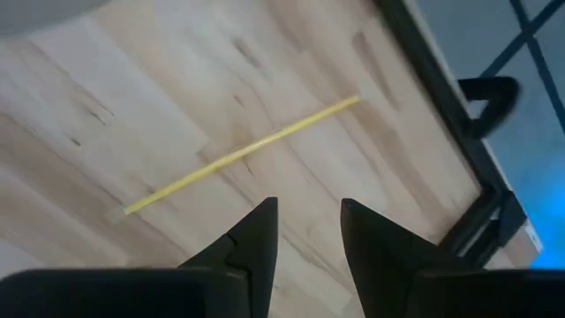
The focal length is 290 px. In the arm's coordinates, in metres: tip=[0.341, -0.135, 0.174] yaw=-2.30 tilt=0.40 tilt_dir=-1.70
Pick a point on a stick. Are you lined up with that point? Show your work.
Stick: pixel (238, 155)
Where the gripper would land: (229, 153)
Offset right in the image: about 0.010 m
Offset up in the image: about -0.002 m
Image right, in the arm's axes = (cos(yaw), sin(yaw)) = (cos(-2.30), sin(-2.30)) = (-0.666, -0.746)
Image up, in the arm's axes = (-sin(yaw), cos(yaw)) = (0.746, -0.666)
Move = offset right * image right + offset up * image up = 0.010 * (-0.666, -0.746) + (-0.002) * (0.746, -0.666) = (-0.008, -0.006) m
Goal = tip + move = (0.341, -0.135) + (-0.008, -0.006) = (0.333, -0.141) m
Distance to move = sqrt((-0.008)^2 + (-0.006)^2) = 0.010 m
Lined up (within 0.02 m)? 0.010 < 0.02, so yes
